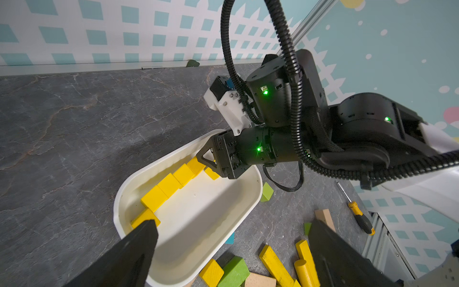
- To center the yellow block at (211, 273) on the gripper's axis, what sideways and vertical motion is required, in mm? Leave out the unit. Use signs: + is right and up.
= [-34, -216]
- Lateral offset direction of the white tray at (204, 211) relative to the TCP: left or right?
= left
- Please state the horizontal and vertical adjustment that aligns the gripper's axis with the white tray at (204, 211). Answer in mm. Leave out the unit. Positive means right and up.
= [-53, -177]
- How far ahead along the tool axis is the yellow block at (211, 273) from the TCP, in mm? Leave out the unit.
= 80
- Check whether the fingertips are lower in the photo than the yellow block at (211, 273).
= no
